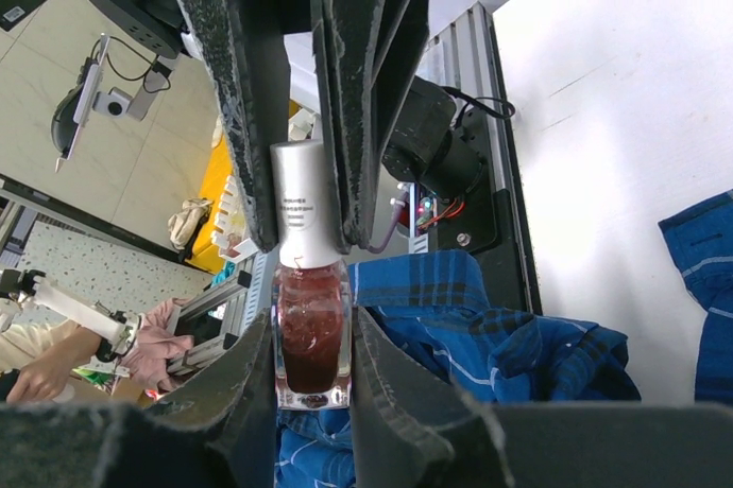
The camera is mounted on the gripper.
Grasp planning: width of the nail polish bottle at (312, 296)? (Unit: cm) roughly 1.8 cm
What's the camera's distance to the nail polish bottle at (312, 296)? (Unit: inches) roughly 4.4 in
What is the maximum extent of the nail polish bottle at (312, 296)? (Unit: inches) roughly 2.6 in
